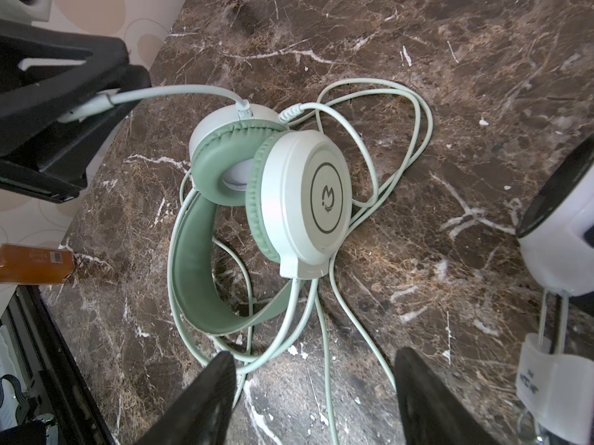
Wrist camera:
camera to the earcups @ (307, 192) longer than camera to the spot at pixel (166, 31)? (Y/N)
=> N
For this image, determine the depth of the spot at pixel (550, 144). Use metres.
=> 0.17 metres
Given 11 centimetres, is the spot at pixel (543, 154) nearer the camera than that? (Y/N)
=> N
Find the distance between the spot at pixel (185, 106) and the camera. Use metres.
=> 0.41 metres
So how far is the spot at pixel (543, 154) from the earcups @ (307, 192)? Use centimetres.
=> 18 centimetres
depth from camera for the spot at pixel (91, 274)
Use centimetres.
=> 43 centimetres
